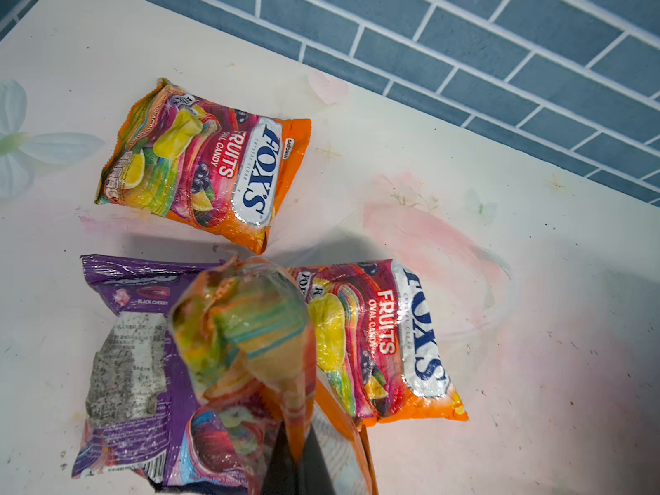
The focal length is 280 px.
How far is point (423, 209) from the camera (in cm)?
31.3
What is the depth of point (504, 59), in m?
0.32
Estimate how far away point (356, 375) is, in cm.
19.8
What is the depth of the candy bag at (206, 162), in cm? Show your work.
Real size ~ 14.6 cm
Opposite edges: (118, 135), (288, 188)
Apparent size = sqrt((288 - 118)**2 + (188 - 135)**2) = 178 px
Distance from the camera = focal length * real size / apparent size = 280 * 14.6 / 178 = 23.0 cm
